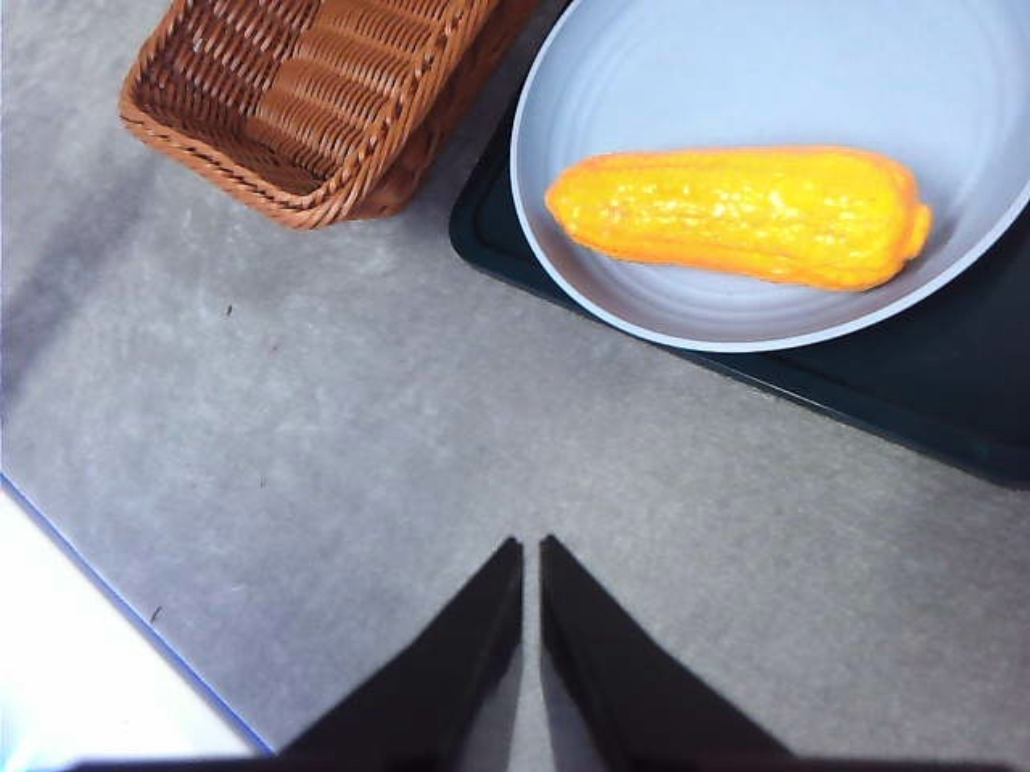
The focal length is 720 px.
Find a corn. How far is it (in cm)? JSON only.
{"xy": [741, 214], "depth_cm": 24.4}
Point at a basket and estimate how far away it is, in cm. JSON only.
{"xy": [308, 97], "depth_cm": 40.3}
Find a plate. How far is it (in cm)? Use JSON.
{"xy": [725, 330], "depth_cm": 26.3}
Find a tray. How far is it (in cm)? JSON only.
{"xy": [934, 410], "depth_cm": 24.0}
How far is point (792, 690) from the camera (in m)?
0.236
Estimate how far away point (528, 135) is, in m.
0.313
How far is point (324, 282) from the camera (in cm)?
37.2
